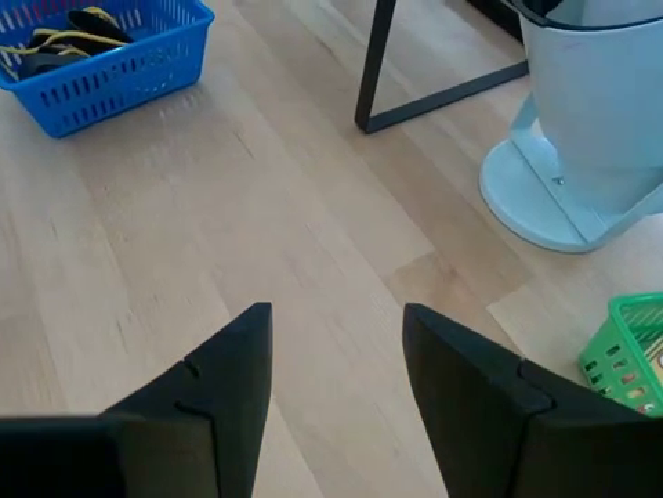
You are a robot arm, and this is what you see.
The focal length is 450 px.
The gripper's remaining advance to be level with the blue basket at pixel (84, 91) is 22.7 cm.
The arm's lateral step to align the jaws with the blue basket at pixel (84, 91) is 16.1 cm to the left.
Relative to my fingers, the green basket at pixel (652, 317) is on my right.
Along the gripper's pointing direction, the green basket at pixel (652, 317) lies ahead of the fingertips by 11.1 cm.
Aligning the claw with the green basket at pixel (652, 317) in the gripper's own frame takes 17.3 cm to the right and 6.1 cm down.
